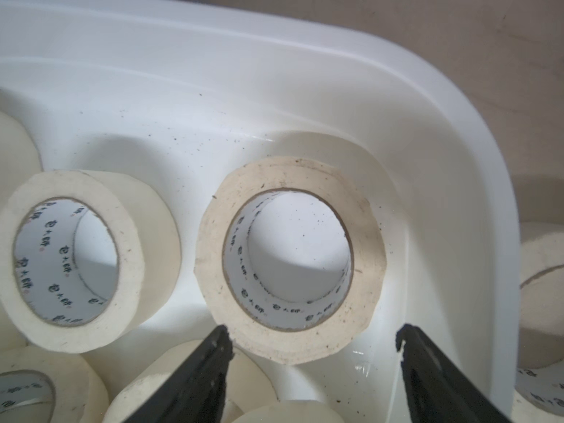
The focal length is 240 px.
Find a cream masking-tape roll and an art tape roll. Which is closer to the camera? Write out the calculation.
Cream masking-tape roll: at (29, 381), depth: about 17.6 cm
Art tape roll: at (87, 258), depth: about 20.1 cm
Compare the depths: 17.6 < 20.1
Answer: cream masking-tape roll
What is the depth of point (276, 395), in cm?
18.9
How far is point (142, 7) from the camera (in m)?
0.10
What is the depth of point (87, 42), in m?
0.12
